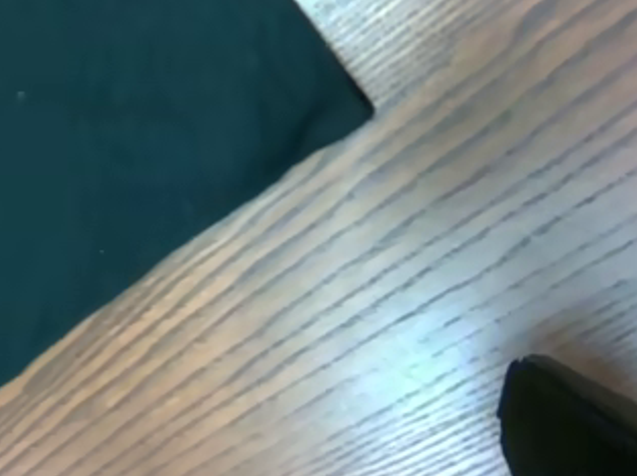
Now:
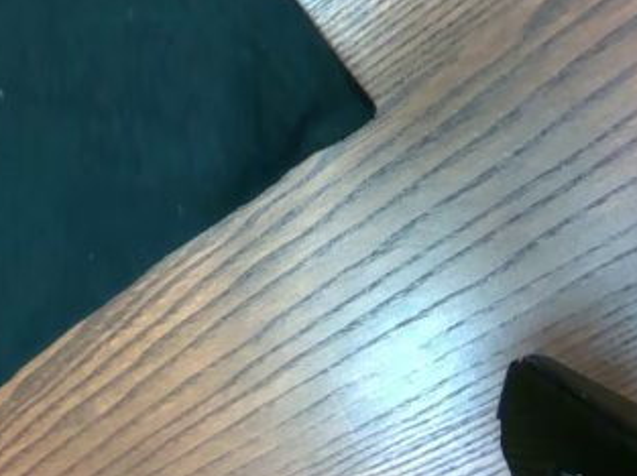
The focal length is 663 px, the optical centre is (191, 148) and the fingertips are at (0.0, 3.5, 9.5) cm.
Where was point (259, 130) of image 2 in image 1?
[263, 130]
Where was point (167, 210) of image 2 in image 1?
[175, 207]
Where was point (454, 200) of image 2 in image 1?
[450, 198]
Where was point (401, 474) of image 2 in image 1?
[401, 470]
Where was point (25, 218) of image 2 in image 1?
[40, 215]
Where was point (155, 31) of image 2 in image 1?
[165, 36]
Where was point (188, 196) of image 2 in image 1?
[195, 193]
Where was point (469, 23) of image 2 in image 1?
[461, 28]
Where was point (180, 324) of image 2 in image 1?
[186, 318]
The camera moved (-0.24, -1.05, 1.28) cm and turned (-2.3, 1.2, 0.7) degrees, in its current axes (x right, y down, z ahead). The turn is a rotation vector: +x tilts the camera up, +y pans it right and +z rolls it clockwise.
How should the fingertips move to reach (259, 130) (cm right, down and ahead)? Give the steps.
Same point in image 1: (263, 130)
Lens distortion: small
Corrected for the turn = (263, 130) rotated by (2.3, -1.2, -0.7) degrees = (249, 103)
Shift in y = 103 - 130 = -27 px
Pixels from centre = 103 - 148 = -45 px
Depth = (focal length * move down - pixels from centre * move ahead) / shift = (663 * (-1.05) - (-45) * 1.28) / (-27) = (-696.15 - (-57.6)) / (-27) = -638.55 / (-27) = 23.6 cm
Right of the camera = (x - centre x) * depth / focal length = (259 - 191) * 23.6 / 663 = 2.4 cm
Down from the camera = (y - centre y) * depth / focal length = (130 - 148) * 23.6 / 663 = -0.6 cm
Offset = (right, down, depth) - fingertips = (2.4, -0.6, 23.6) - (0.0, 3.5, 9.5) = (2.4, -4.1, 14.1) cm
Would closing now pinch that exact spot? no
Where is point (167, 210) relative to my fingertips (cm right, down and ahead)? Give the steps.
Same point in image 1: (175, 207)
Lens distortion: small
Corrected for the turn = (175, 207) rotated by (2.3, -1.2, -0.7) degrees = (162, 181)
Shift in y = 181 - 210 = -29 px
Pixels from centre = 181 - 148 = 33 px
Depth = (focal length * move down - pixels from centre * move ahead) / shift = (663 * (-1.05) - 33 * 1.28) / (-29) = (-696.15 - 42.24) / (-29) = -738.39 / (-29) = 25.5 cm
Right of the camera = (x - centre x) * depth / focal length = (167 - 191) * 25.5 / 663 = -0.9 cm
Down from the camera = (y - centre y) * depth / focal length = (210 - 148) * 25.5 / 663 = 2.4 cm
Offset = (right, down, depth) - fingertips = (-0.9, 2.4, 25.5) - (0.0, 3.5, 9.5) = (-0.9, -1.1, 16.0) cm
Would closing now pinch that exact spot? no
